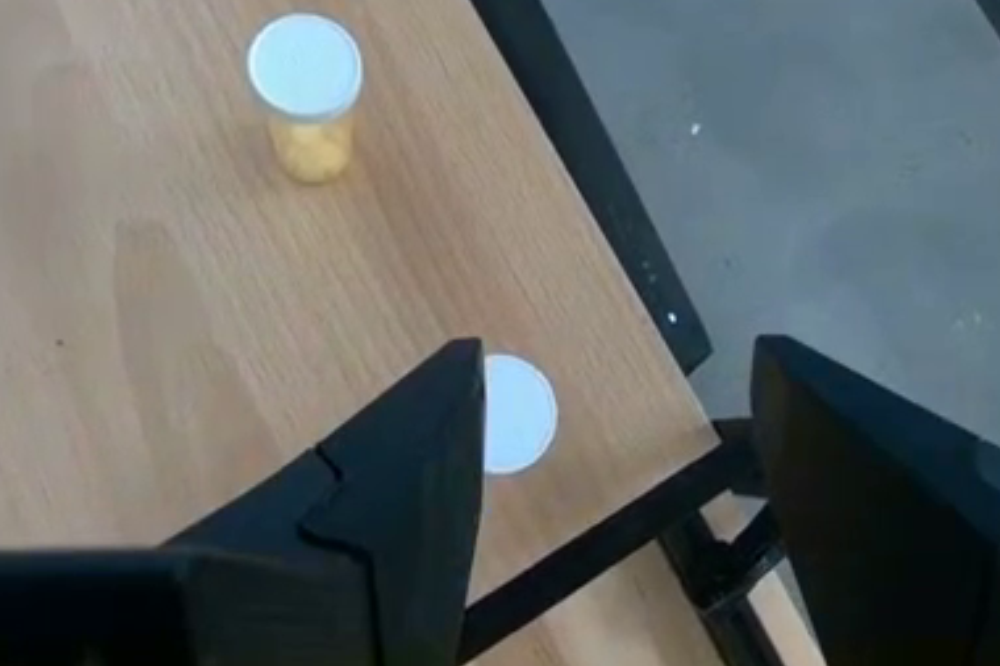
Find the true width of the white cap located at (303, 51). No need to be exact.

0.03m

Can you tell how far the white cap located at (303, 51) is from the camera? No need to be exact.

0.20m

